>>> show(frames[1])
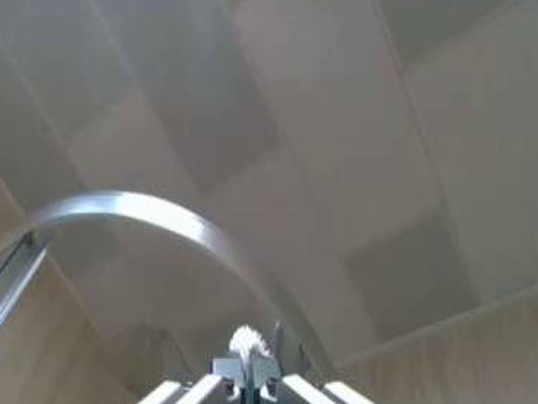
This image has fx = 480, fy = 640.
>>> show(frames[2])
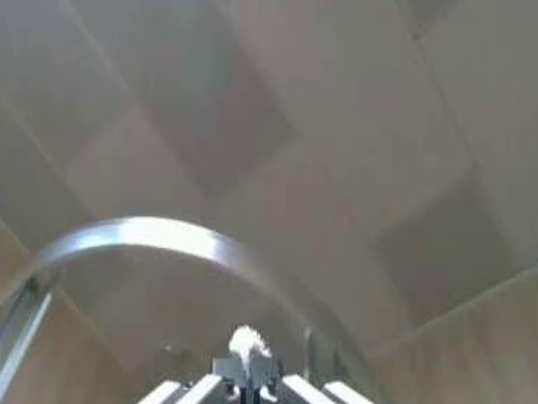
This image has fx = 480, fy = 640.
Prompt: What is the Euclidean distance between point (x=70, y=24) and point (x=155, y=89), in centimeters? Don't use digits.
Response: Twenty-four centimetres

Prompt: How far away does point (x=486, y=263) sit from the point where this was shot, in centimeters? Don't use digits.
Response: One hundred thirty-five centimetres

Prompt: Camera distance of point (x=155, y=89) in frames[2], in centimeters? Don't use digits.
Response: One hundred twenty centimetres

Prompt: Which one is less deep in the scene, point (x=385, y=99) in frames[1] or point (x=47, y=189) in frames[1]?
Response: Point (x=385, y=99) in frames[1]

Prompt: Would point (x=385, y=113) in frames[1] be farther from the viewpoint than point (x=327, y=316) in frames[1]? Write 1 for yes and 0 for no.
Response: 0

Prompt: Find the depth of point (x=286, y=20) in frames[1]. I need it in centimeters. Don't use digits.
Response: One hundred twenty centimetres

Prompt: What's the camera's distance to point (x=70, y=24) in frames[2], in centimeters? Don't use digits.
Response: One hundred fourteen centimetres

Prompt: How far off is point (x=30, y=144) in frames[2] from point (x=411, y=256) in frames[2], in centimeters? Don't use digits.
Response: One hundred nine centimetres

